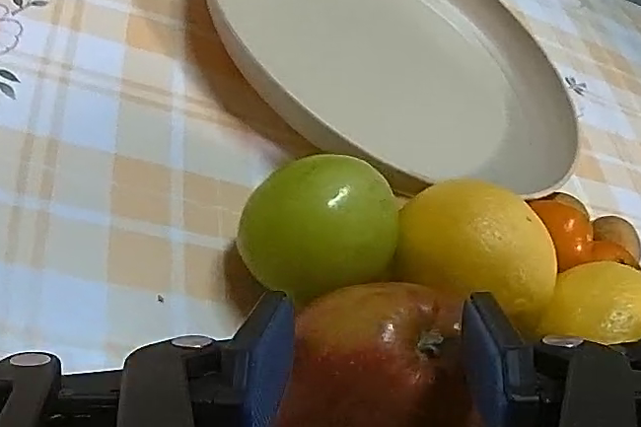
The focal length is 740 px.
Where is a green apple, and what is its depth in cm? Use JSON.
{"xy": [318, 228], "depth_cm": 20.1}
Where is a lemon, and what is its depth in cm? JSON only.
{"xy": [478, 249], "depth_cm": 21.3}
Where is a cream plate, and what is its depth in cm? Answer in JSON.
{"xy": [390, 49], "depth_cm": 35.1}
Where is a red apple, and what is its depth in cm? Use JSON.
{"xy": [386, 406], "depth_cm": 14.9}
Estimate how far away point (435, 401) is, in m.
0.15
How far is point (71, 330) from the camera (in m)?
0.18
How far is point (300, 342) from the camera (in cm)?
16.3
